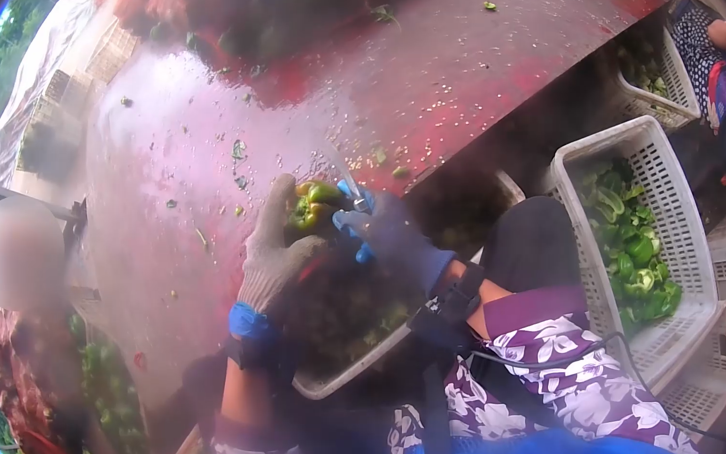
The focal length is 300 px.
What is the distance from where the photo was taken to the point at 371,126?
43.9 cm

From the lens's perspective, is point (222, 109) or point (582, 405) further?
point (222, 109)

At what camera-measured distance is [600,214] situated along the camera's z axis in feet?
1.627

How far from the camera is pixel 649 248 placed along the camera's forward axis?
452 mm

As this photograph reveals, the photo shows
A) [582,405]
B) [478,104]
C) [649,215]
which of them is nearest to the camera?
[582,405]

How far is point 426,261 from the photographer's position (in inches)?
10.83

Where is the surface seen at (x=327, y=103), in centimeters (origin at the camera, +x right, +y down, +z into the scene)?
(-6.4, -20.6, 46.8)

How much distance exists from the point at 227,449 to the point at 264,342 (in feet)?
0.471

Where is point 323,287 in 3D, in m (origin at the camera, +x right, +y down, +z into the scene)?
(-0.079, 0.118, 0.577)

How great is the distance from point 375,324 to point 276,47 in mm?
595

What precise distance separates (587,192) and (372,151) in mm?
467

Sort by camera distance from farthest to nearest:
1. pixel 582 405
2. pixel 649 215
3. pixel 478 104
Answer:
pixel 649 215
pixel 478 104
pixel 582 405

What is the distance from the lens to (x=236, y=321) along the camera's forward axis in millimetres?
293

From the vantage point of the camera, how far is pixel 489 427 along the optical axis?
0.967 feet

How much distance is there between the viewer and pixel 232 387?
27.5 centimetres

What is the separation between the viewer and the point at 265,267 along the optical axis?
0.981 ft

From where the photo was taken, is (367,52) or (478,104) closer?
(478,104)

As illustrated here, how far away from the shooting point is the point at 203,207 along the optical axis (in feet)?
1.589

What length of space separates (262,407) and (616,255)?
2.368 ft

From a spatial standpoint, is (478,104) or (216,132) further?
(216,132)

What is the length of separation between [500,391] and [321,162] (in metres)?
0.407

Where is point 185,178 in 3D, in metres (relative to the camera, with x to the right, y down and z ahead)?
(-0.358, -0.098, 0.514)

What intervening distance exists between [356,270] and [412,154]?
0.234m
